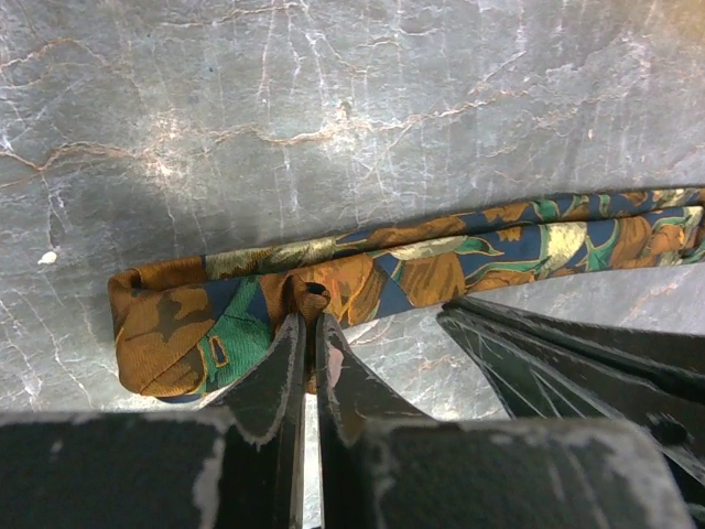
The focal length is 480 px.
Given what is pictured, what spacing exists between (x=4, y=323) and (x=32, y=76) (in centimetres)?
6.9

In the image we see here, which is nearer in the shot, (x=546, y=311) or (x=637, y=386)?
(x=637, y=386)

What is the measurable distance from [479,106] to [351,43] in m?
0.074

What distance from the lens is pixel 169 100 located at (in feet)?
0.441

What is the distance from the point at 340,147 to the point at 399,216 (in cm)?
4.6

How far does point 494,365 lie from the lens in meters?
0.192

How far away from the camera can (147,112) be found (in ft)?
0.433

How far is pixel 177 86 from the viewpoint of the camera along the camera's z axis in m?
0.134

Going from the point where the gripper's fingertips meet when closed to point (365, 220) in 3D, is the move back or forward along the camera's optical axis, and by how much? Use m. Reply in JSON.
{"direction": "forward", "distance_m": 0.047}

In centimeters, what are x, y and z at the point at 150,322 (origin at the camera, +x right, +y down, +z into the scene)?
(-6.1, 1.7, 13.9)

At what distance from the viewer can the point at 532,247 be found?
0.846ft

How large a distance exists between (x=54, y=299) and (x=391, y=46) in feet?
0.463

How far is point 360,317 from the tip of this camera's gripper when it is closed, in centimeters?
4.9

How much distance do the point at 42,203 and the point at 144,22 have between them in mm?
56

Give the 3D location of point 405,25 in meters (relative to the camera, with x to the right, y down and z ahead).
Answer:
(0.019, -0.086, 0.174)

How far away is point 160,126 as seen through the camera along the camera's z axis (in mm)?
135

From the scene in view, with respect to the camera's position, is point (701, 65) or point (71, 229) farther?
point (701, 65)

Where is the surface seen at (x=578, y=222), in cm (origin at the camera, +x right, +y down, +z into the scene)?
(13.0, -2.5, 28.5)

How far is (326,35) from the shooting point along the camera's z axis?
0.156m

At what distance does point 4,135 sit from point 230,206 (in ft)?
0.217

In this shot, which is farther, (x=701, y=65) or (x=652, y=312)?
(x=652, y=312)

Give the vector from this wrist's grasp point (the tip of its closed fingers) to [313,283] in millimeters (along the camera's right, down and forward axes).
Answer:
(-1, -12, 24)

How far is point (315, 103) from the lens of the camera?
0.163m

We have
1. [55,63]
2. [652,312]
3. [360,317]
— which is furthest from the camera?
[652,312]

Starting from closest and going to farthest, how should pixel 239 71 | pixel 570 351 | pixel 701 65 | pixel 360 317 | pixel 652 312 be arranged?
pixel 239 71
pixel 570 351
pixel 360 317
pixel 701 65
pixel 652 312

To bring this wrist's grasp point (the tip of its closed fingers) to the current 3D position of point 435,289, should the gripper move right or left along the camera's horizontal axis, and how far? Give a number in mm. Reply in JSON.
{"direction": "right", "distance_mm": 50}

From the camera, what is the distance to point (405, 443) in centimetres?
3.3
